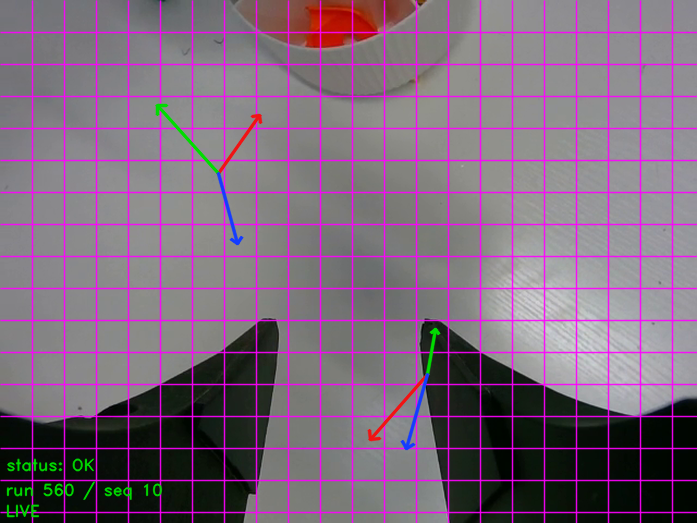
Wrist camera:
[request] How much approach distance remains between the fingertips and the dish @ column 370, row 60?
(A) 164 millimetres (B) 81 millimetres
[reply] A
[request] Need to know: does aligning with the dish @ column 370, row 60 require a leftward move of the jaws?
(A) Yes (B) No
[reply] B
